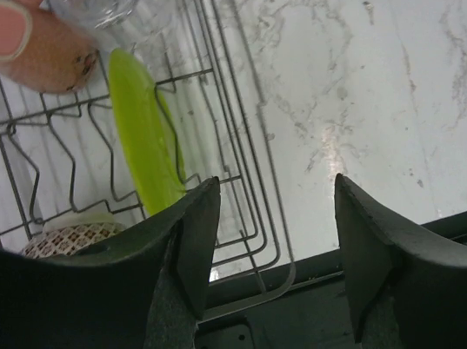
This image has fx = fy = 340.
Operator: If the robot grabbed at the view's centre and missed the lime-green plate at (147, 135), on which side of the lime-green plate at (147, 135) did that attempt land, left or right?
Robot: Right.
Operator: If you stood behind the camera looking the way it points, which hand would be on the side of the lime-green plate at (147, 135): right or left?
Robot: Left.
Operator: Suppose the image is mirrored so that its top and bottom trade places. Is the small pink cup at (43, 54) then on the left or right side?
Robot: Left.
